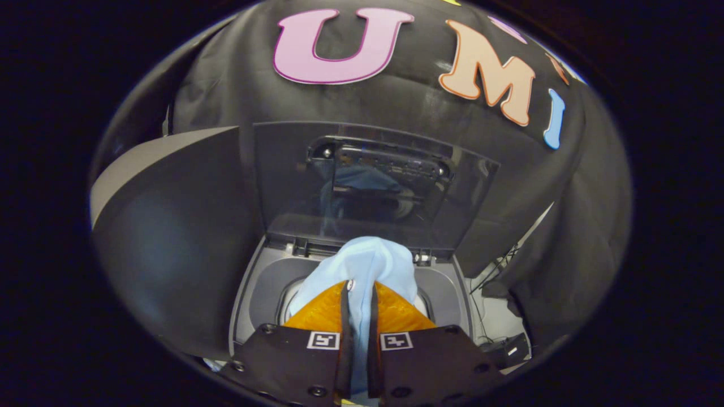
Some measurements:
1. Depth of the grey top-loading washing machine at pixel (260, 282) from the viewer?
Somewhere near 0.227 m.
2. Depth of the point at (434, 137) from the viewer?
Somewhere near 0.363 m.
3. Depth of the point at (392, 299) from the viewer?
Somewhere near 0.107 m.
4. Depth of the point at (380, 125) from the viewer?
Somewhere near 0.351 m.
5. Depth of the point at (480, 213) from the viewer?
Somewhere near 0.502 m.
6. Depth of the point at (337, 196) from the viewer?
Somewhere near 0.247 m.
